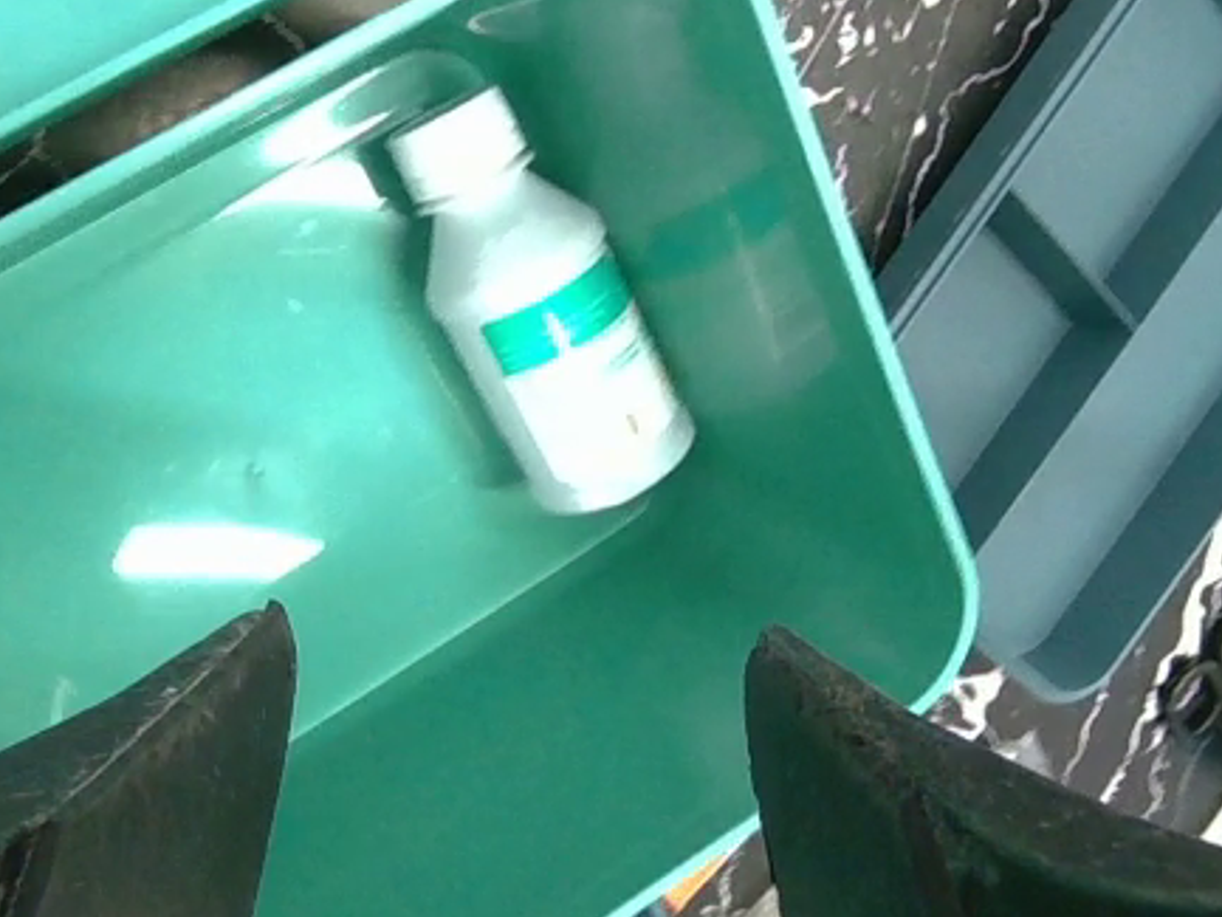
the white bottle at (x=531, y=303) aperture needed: 0.042m.
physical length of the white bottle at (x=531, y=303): 0.098m.
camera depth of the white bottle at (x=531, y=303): 0.250m.
